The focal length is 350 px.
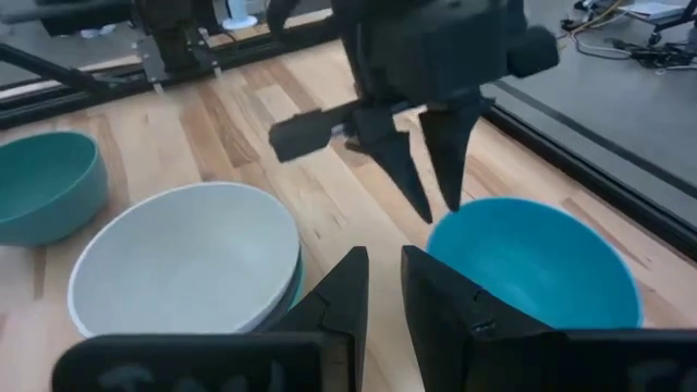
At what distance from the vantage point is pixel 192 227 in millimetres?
298

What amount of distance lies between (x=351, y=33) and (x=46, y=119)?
0.629 meters

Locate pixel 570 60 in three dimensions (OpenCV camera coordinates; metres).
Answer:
(1.563, -0.974, 2.489)

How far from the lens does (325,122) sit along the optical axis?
0.199 meters

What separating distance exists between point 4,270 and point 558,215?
21.83 inches

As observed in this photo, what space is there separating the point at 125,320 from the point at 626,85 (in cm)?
287.8

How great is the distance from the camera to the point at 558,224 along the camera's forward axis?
0.996 ft

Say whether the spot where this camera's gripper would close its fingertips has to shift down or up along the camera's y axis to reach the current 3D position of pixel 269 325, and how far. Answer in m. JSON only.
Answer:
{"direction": "down", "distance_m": 0.063}

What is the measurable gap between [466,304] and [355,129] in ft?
0.519

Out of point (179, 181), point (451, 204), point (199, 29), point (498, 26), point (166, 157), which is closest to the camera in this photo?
point (498, 26)

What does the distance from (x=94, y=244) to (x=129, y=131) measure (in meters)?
0.366

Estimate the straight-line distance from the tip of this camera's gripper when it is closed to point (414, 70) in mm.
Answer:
97

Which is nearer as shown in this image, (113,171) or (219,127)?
(113,171)

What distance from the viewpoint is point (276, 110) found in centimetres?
56.9

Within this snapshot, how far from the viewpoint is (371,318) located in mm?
322

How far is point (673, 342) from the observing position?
36mm

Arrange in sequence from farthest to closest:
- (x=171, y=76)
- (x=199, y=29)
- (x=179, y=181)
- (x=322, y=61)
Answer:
(x=199, y=29) > (x=322, y=61) > (x=171, y=76) > (x=179, y=181)

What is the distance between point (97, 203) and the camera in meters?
0.394

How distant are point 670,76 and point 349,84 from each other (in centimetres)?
271.9

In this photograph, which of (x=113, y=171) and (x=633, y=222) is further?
(x=113, y=171)

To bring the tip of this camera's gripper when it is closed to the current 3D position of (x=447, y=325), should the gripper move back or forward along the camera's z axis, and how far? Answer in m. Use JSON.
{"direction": "back", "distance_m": 0.040}

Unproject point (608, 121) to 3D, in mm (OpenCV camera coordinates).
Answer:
(1461, -431, 1982)

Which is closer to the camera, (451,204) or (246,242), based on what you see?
(451,204)

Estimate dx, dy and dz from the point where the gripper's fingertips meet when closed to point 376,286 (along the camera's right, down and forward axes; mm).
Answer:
(15, 69, 235)

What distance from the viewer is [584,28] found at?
9.113ft

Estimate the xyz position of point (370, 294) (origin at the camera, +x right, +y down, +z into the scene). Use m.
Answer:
(0.020, 0.093, 0.338)

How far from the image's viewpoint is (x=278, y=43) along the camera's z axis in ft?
2.340
